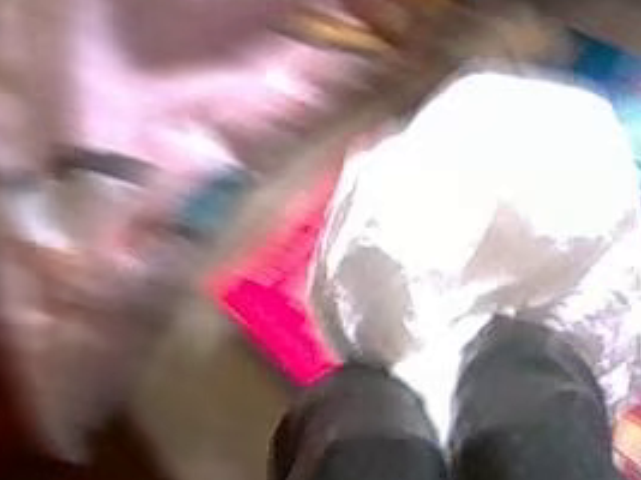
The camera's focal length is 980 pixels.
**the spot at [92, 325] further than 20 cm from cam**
yes

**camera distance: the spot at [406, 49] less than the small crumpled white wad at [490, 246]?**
no

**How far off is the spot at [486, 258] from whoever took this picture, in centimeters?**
9.4

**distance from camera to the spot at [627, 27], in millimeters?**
292

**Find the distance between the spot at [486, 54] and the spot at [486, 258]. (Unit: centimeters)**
22.0

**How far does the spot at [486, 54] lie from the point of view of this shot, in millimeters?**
303

